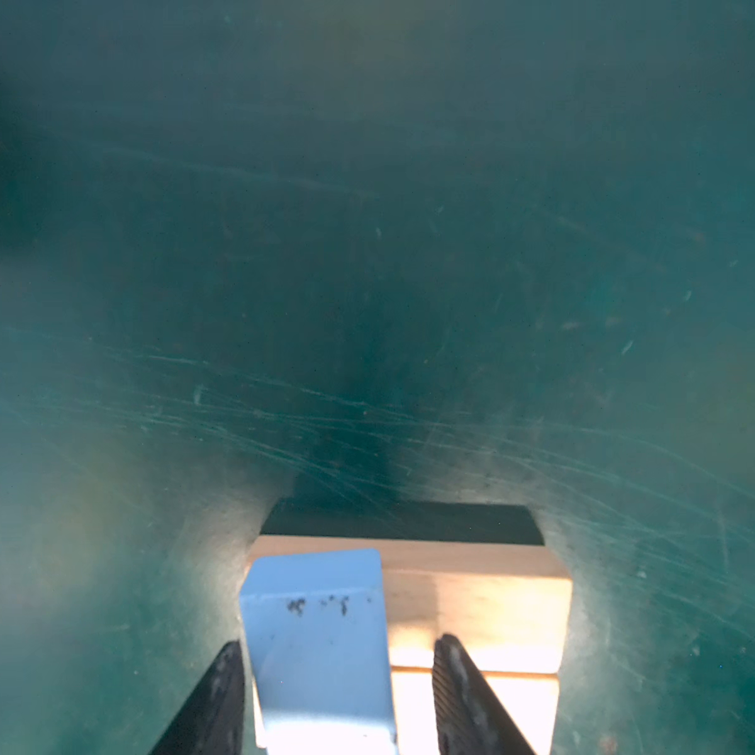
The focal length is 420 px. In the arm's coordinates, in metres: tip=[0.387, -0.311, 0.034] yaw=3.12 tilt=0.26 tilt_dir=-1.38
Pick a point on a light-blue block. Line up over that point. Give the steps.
Light-blue block: pixel (318, 647)
Where the gripper would land: (332, 658)
Gap right in the image: about -0.002 m
Gap up in the image: about 0.011 m
Image right, in the arm's axes = (cos(yaw), sin(yaw)) = (cos(3.12), sin(3.12)) = (-1.000, 0.022)
Image up, in the arm's axes = (-sin(yaw), cos(yaw)) = (-0.022, -1.000)
Move = gap right * image right + gap up * image up = -0.002 * (-1.000, 0.022) + 0.011 * (-0.022, -1.000) = (0.002, -0.011) m
New position = tip + move = (0.387, -0.311) + (0.002, -0.011) = (0.389, -0.322) m
Distance to move = sqrt(0.002^2 + (-0.011)^2) = 0.011 m
Lined up to begin with (within 0.02 m)? 0.011 < 0.02, so yes
